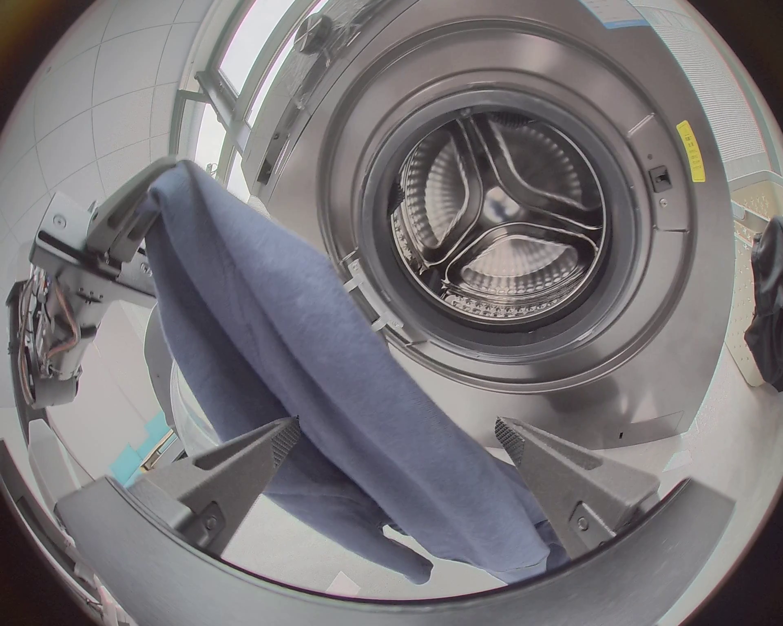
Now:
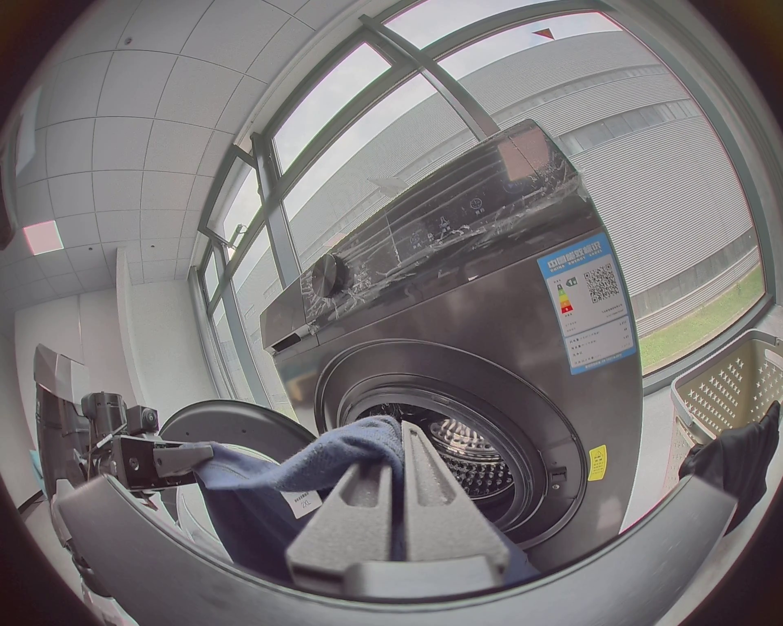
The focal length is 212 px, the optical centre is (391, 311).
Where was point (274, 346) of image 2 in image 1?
[260, 178]
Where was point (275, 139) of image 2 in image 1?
[222, 67]
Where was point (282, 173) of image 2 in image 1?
[238, 93]
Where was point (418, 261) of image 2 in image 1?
out of view
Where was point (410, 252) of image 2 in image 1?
out of view
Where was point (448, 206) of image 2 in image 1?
out of view
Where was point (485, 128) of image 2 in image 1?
out of view
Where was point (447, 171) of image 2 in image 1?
out of view
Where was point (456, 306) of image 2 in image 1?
out of view
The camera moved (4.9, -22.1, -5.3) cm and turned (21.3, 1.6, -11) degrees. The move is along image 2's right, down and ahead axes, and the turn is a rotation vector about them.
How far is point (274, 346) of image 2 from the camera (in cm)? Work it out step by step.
Match in image 1: (260, 178)
Lens distortion: too large to triangulate
Depth by eye ≈ 40.9 cm
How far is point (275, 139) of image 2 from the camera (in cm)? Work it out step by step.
Match in image 1: (222, 67)
Lens distortion: too large to triangulate
Depth by eye ≈ 154.5 cm
